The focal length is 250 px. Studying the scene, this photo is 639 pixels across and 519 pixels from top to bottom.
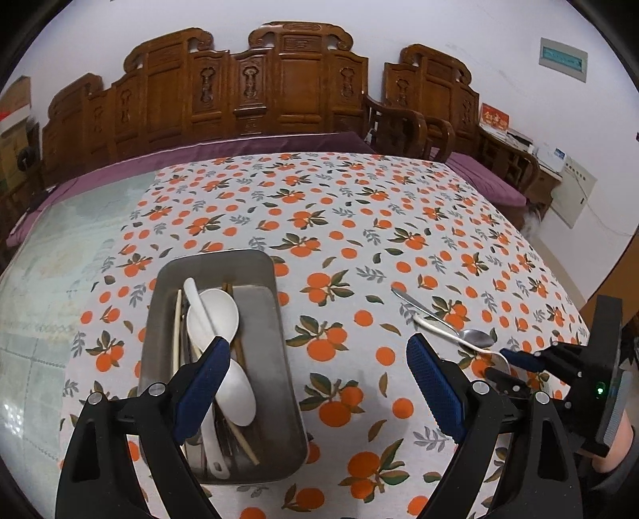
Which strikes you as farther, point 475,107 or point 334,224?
point 475,107

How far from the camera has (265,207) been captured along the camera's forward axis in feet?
1.290

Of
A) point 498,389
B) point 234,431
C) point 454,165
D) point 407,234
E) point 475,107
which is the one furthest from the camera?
point 475,107

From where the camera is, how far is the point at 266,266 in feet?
0.814

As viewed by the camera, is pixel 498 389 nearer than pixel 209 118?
Yes

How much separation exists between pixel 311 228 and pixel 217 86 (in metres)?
1.096

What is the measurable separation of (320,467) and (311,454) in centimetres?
1.4

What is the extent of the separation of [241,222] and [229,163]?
10.58 inches

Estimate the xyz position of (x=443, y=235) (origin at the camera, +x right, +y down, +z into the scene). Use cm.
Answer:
(21.5, -6.3, 38.5)

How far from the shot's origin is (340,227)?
14.55 inches

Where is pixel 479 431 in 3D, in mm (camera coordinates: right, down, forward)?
(48, 47, 50)

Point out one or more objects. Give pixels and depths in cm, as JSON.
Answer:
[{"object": "orange-print tablecloth", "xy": [340, 224], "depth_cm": 37.7}, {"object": "white spoon", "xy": [459, 339], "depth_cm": 24.0}, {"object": "metal tray", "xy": [276, 383], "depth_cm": 20.4}]

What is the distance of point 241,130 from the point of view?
3.344 feet

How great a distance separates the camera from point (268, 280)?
26.5cm

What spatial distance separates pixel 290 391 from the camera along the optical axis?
200 mm

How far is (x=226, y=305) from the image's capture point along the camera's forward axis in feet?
0.708

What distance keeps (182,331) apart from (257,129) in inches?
44.30

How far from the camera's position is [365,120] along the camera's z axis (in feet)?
3.532
